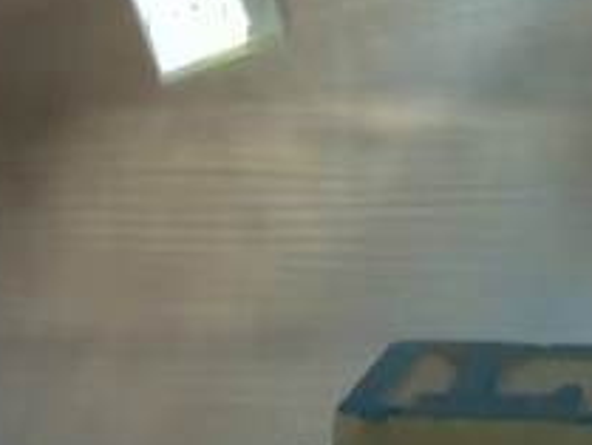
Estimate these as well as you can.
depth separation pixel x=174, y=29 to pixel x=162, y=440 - 0.066 m
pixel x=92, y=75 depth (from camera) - 0.325 m
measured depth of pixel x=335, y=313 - 0.308 m
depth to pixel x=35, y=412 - 0.360 m
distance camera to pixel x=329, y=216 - 0.302 m
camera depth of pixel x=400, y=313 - 0.300 m
